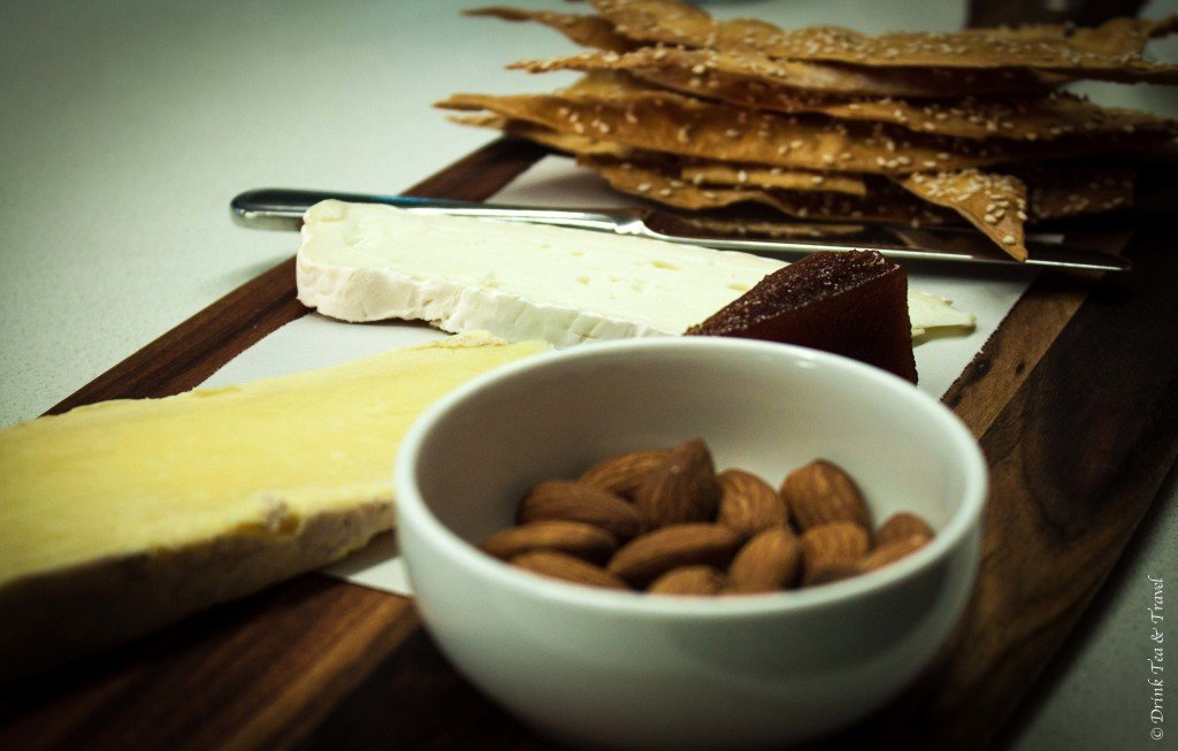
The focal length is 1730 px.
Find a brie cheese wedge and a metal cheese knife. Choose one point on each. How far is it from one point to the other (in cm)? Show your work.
Brie cheese wedge: at (527, 276), depth ~ 38.2 cm
Metal cheese knife: at (682, 231), depth ~ 41.9 cm
Gap across the image ~ 3.9 cm
Depth gap = 41.9 - 38.2 = 3.7 cm
Distance = sqrt(gap across the image**2 + depth gap**2) = sqrt(3.9**2 + 3.7**2) = 5.4 cm
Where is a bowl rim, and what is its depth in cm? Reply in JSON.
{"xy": [686, 605], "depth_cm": 23.2}
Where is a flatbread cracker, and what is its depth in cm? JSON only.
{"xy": [762, 133], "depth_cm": 43.6}
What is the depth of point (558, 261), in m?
0.390
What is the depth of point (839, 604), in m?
0.232
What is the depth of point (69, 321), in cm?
43.2
